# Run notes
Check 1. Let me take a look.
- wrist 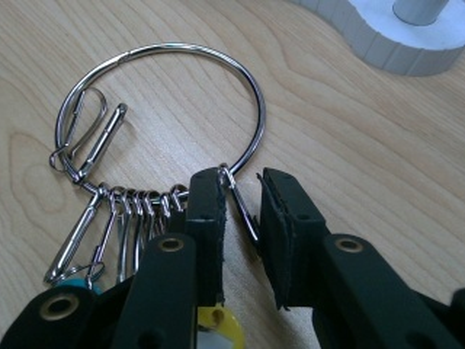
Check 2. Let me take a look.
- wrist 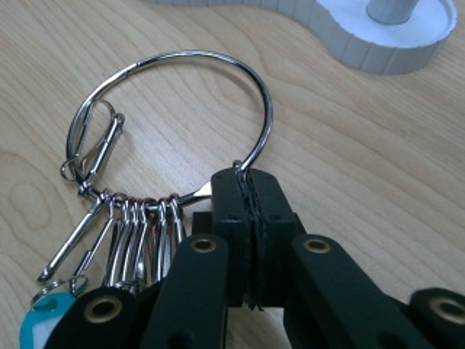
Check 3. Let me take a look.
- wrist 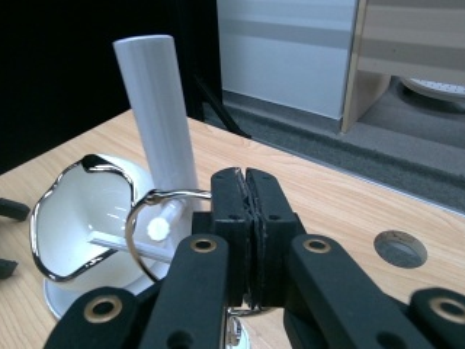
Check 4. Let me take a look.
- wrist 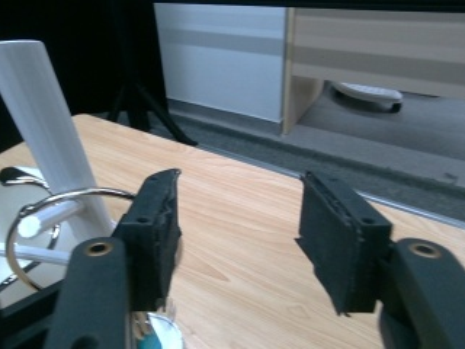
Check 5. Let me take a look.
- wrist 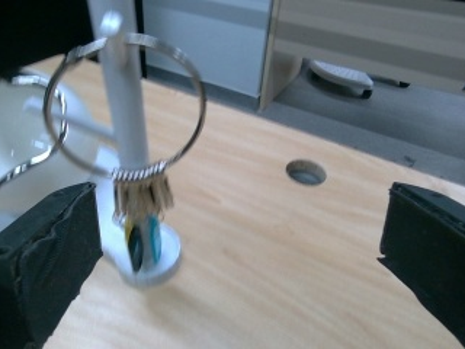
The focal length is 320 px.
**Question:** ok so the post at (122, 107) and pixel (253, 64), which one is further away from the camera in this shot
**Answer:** Pixel (253, 64)

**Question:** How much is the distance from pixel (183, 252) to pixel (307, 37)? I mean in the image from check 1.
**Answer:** 138 millimetres

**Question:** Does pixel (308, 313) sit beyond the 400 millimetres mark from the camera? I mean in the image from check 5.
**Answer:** No

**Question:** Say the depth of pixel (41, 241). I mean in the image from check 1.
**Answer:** 108 millimetres

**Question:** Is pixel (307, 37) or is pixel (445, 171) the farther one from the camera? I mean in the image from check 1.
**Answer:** Pixel (307, 37)

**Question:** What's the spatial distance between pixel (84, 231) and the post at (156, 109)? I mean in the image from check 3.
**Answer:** 281 millimetres

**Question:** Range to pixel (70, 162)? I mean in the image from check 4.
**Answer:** 128 millimetres

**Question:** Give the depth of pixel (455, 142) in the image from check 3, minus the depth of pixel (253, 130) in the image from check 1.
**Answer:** 1316 millimetres

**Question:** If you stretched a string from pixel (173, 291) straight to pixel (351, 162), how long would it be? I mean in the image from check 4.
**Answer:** 1295 millimetres

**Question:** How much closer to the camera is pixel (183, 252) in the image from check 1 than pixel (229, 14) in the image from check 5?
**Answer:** 1384 millimetres

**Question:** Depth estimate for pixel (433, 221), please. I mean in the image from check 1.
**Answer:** 119 millimetres

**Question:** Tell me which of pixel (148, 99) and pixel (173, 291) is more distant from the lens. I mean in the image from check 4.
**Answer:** Pixel (148, 99)

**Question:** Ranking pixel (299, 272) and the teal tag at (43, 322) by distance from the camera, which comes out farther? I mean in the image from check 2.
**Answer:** The teal tag at (43, 322)

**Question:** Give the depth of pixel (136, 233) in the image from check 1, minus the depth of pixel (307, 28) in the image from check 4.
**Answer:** -1207 millimetres

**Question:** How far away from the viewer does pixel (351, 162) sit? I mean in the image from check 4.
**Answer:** 1454 millimetres

